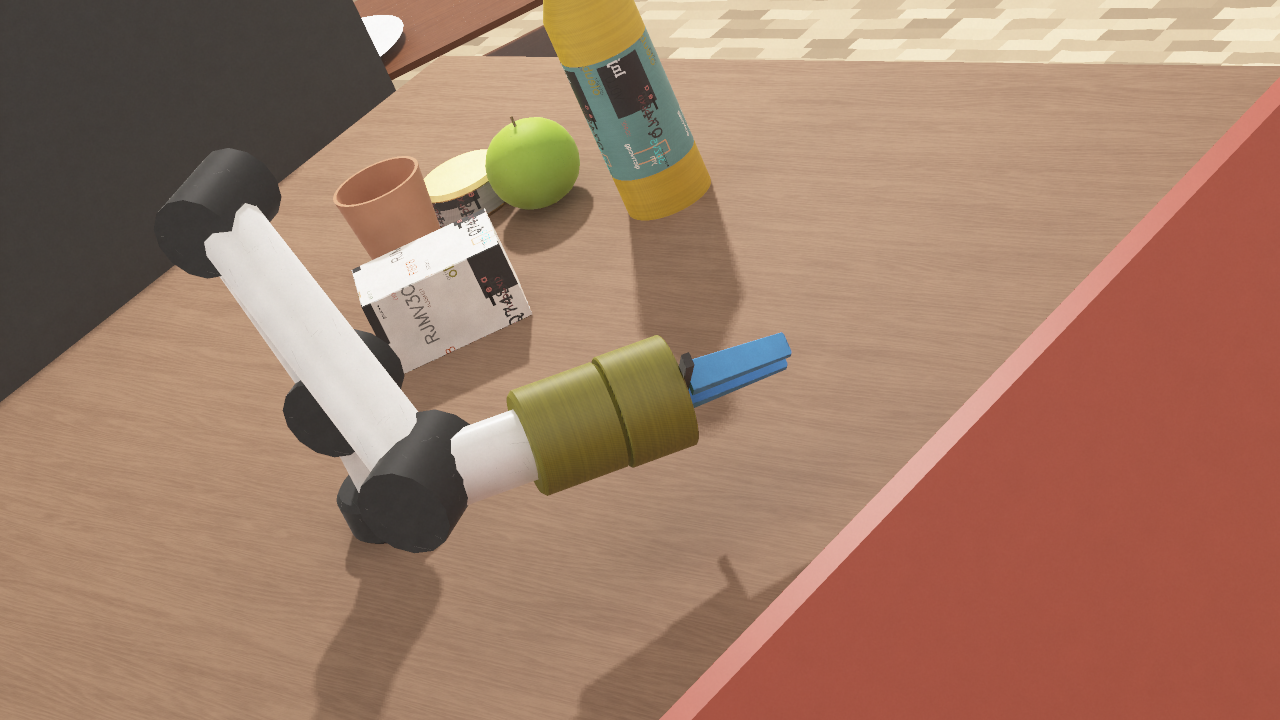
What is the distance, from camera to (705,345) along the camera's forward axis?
2143 mm

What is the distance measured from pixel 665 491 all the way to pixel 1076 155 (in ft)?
1.460

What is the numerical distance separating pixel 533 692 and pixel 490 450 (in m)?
0.160

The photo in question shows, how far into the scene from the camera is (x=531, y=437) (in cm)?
182.5

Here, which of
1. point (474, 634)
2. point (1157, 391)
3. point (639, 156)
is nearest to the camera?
point (1157, 391)

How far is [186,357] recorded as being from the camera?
250.3cm

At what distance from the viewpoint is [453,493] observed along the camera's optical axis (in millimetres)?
1817

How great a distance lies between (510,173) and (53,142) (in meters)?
0.549

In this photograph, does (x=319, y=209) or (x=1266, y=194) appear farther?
(x=319, y=209)

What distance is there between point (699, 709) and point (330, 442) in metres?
0.602

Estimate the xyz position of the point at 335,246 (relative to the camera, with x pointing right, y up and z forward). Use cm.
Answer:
(-27.9, 10.4, 258.4)

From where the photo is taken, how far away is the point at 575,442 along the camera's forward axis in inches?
72.01

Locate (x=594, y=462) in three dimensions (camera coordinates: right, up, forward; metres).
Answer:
(-0.030, -0.067, 1.840)

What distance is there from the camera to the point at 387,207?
2.360 meters

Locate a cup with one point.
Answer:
[387, 205]

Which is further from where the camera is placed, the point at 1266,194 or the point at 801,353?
the point at 801,353

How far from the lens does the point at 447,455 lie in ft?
5.993

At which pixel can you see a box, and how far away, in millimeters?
[441,291], 2279 millimeters

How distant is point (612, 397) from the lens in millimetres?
1836
